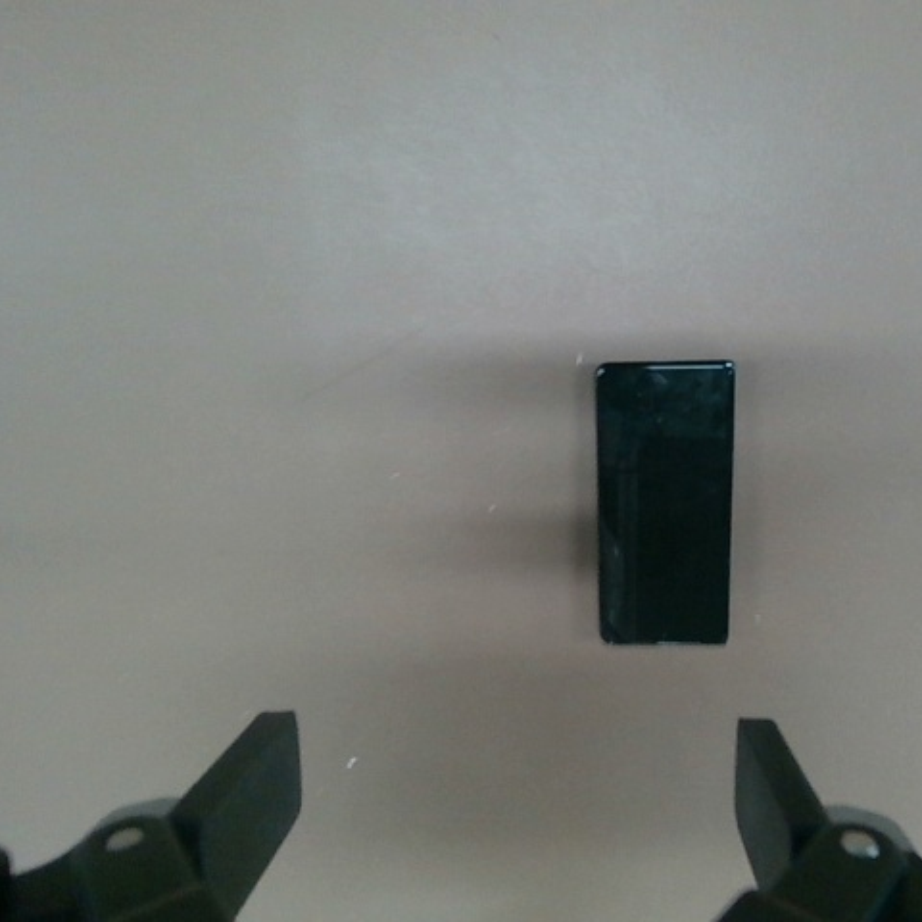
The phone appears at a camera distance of 39 centimeters.
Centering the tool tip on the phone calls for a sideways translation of 6 centimeters right.
